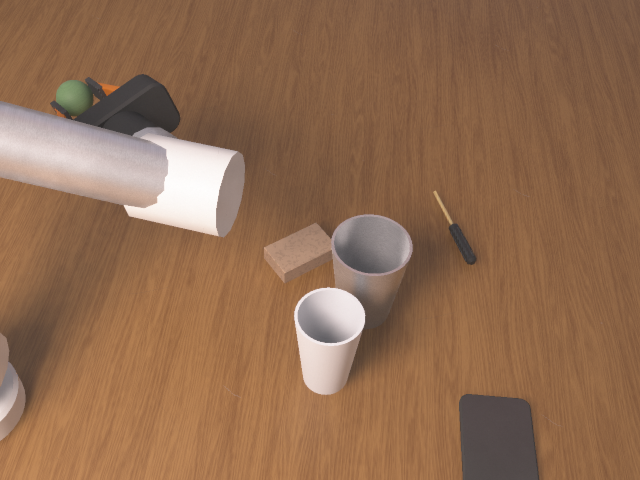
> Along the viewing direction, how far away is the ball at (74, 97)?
807 millimeters, roughly.
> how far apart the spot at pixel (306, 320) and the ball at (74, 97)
~347 millimeters
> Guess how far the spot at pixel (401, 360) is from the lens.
821 millimeters from the camera.
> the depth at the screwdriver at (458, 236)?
It's about 928 millimeters away.
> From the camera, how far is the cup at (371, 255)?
Somewhere near 846 millimeters.
